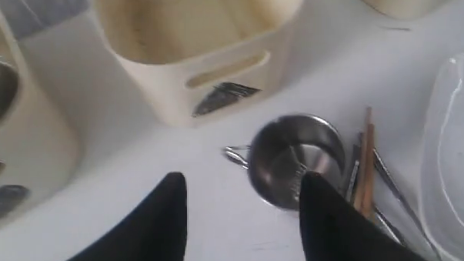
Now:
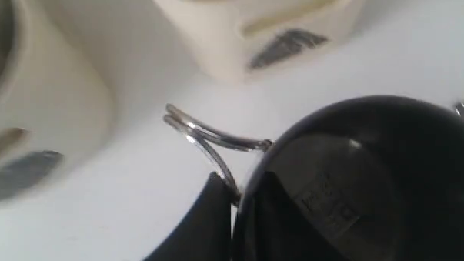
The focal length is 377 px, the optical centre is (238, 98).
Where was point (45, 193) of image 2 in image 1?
[9, 229]
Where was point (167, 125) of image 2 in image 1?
[124, 165]
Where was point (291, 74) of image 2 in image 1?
[232, 120]
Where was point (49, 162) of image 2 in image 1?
[16, 196]
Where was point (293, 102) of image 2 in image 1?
[234, 143]
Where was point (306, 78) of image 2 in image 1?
[244, 123]
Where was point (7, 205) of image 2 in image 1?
out of view
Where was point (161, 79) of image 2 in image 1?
[120, 125]
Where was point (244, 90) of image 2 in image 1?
[192, 134]
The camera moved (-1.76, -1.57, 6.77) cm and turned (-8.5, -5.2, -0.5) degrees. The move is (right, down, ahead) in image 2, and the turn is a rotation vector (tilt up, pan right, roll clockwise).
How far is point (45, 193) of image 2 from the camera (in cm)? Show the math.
Same point in image 1: (9, 229)
Lens distortion: small
Without the rotation = (9, 229) rotated by (8.5, 5.2, 0.5) degrees = (60, 163)
Parallax in y = 163 - 193 = -30 px
Pixels from centre = 163 - 98 = 65 px
Depth = (focal length × move down - pixels from centre × move ahead) / parallax = (377 × (-1.57) - 65 × 6.77) / (-30) = (-591.89 - 440.05) / (-30) = -1031.94 / (-30) = 34.4 cm
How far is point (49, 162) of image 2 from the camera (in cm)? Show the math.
Same point in image 1: (16, 196)
Lens distortion: small
Without the rotation = (16, 196) rotated by (8.5, 5.2, 0.5) degrees = (64, 133)
Parallax in y = 133 - 162 = -29 px
Pixels from centre = 133 - 98 = 35 px
Depth = (focal length × move down - pixels from centre × move ahead) / parallax = (377 × (-1.57) - 35 × 6.77) / (-29) = (-591.89 - 236.95) / (-29) = -828.84 / (-29) = 28.6 cm
